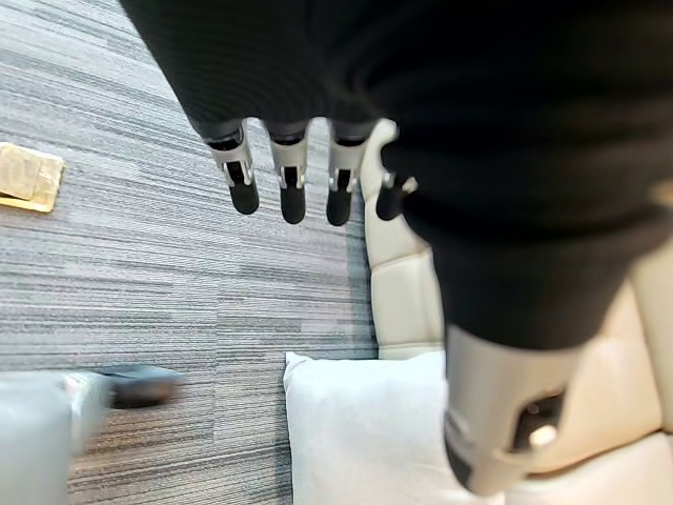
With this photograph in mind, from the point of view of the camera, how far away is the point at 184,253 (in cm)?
64.6

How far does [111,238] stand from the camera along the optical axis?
0.58 meters

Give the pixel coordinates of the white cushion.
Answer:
[363,431]

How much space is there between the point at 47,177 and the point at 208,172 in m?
0.26

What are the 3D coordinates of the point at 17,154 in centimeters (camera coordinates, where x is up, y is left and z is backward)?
(19.4, 53.2, -53.2)

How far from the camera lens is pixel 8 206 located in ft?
1.69

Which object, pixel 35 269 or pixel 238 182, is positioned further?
pixel 35 269

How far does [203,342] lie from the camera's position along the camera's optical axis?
24.91 inches

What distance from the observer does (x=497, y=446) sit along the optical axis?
6.0 centimetres

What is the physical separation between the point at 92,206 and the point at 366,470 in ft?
2.14

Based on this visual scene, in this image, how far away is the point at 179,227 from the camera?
650mm

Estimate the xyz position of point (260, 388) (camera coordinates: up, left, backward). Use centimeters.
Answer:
(-23.5, 17.0, -67.1)

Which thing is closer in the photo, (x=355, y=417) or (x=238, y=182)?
(x=238, y=182)

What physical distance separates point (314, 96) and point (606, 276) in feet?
0.22

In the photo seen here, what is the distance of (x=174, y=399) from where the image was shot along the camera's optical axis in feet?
1.93

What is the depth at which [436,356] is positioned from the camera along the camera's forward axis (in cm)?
55.3

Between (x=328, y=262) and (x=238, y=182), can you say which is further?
(x=328, y=262)

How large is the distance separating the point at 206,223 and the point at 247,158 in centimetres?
59.2
